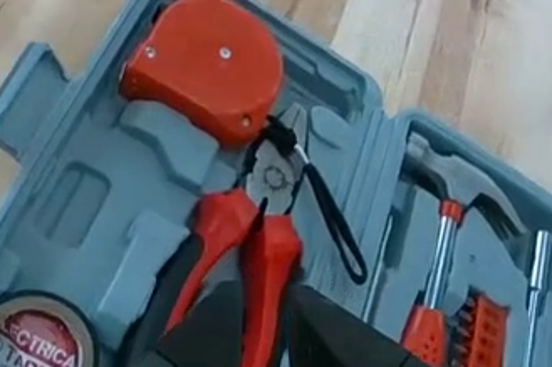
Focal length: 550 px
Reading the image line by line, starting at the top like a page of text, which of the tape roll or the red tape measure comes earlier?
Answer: The red tape measure.
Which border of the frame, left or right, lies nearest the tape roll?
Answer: Left.
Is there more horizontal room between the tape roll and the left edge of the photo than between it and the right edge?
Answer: No.
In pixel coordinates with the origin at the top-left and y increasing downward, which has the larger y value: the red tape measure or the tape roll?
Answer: The tape roll.
